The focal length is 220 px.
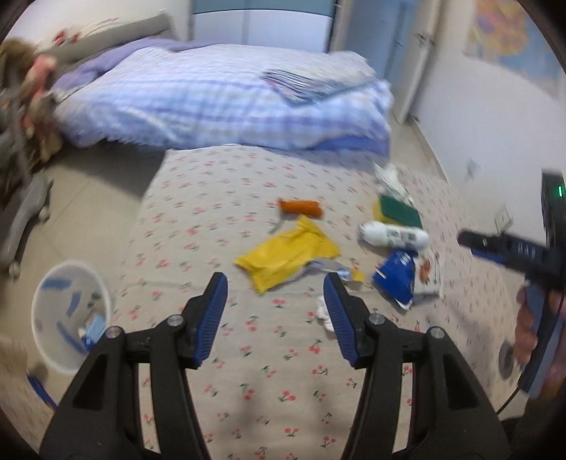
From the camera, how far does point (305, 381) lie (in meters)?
0.193

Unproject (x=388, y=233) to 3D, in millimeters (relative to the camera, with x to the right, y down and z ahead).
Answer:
(153, 6, 291)

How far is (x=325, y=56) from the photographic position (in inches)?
46.23

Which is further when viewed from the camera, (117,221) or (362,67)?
(362,67)

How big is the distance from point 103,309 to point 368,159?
58.9cm

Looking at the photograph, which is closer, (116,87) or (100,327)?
(100,327)

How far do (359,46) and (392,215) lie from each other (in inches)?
159.72

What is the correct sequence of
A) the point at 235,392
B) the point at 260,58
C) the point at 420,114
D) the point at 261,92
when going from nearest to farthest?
the point at 235,392 < the point at 261,92 < the point at 260,58 < the point at 420,114

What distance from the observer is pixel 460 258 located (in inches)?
12.98

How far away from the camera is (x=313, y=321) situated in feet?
0.778

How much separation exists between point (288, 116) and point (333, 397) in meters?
0.447

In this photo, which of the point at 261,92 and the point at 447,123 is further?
the point at 447,123

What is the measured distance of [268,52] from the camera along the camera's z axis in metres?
0.996

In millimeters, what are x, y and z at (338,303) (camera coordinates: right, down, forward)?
(26, 34, 95)

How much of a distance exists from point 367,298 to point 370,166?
0.298 meters

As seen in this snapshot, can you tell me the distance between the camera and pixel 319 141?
0.416 m

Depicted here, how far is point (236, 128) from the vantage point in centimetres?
43.6

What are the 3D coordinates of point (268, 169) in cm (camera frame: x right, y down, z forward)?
(-2.6, -11.2, 39.6)

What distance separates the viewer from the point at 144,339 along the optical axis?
2.57 inches

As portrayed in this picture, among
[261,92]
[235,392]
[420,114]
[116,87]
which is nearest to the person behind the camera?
[235,392]

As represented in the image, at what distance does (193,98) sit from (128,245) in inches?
15.94

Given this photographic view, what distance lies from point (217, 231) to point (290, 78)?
1.287ft

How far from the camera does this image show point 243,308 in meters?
0.236
